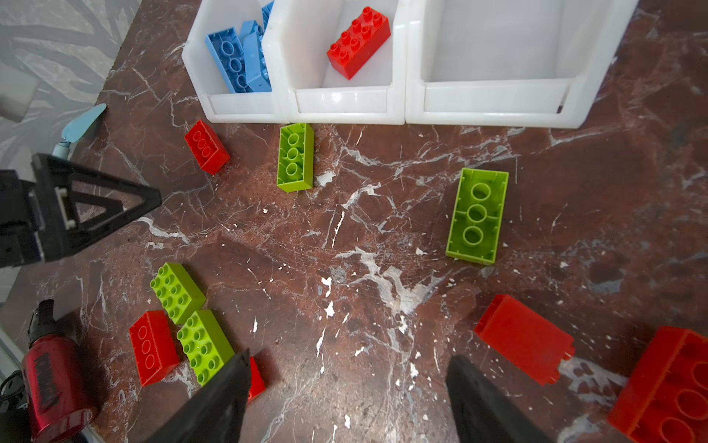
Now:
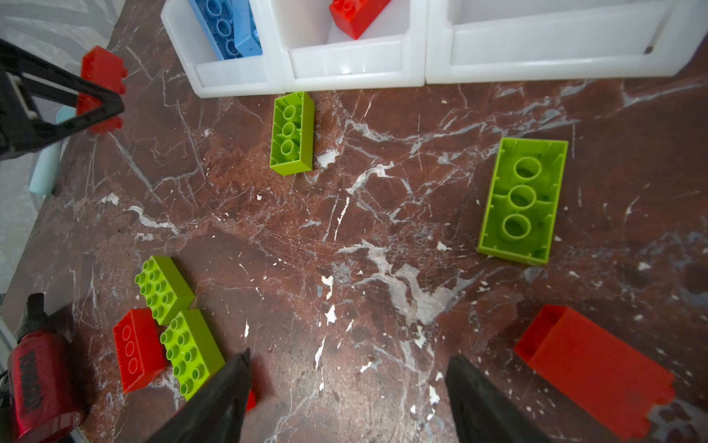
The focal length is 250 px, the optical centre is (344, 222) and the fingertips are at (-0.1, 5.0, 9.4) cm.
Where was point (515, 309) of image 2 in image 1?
[474, 299]
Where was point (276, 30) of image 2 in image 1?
[284, 74]
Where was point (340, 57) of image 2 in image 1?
[338, 98]
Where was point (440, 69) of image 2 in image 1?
[416, 114]
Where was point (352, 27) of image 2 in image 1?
[346, 70]
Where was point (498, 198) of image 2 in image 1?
[460, 214]
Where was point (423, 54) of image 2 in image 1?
[403, 102]
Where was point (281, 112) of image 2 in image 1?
[286, 138]
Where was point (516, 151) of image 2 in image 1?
[473, 178]
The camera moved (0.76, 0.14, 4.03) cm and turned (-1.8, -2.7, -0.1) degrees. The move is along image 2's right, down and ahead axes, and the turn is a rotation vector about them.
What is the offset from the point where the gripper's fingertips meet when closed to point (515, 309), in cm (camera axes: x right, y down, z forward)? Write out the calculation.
Same point in image 1: (474, 299)
Lens distortion: small
Without the rotation = (474, 299) rotated by (1.8, 2.7, 0.1) degrees = (488, 293)
Parallax in x = 488 − 515 = -27 px
Pixels from centre = 488 − 344 = 144 px
Depth = (focal length × move right − pixels from centre × move ahead) / parallax = (250 × 0.76 − 144 × 4.03) / (-27) = (190 − 580.32) / (-27) = -390.32 / (-27) = 14.5 cm
Right of the camera ≈ 10.0 cm
Down from the camera ≈ 4.6 cm
Offset = (right, down, depth) − fingertips = (10.0, 4.6, 14.5) − (-0.1, 5.0, 9.4) = (10.1, -0.4, 5.1) cm
Would closing now pinch that exact spot? no
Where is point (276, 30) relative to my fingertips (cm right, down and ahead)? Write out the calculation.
Same point in image 1: (284, 74)
Lens distortion: small
Without the rotation = (284, 74) rotated by (1.8, 2.7, 0.1) degrees = (296, 65)
Parallax in y = 65 − 30 = 35 px
Pixels from centre = 65 − 222 = -157 px
Depth = (focal length × move down − pixels from centre × move ahead) / parallax = (250 × 0.14 − (-157) × 4.03) / 35 = (35 − (-632.71)) / 35 = 667.71 / 35 = 19.1 cm
Right of the camera ≈ -5.2 cm
Down from the camera ≈ -13.8 cm
Offset = (right, down, depth) − fingertips = (-5.2, -13.8, 19.1) − (-0.1, 5.0, 9.4) = (-5.1, -18.8, 9.7) cm
Would closing now pinch that exact spot? no
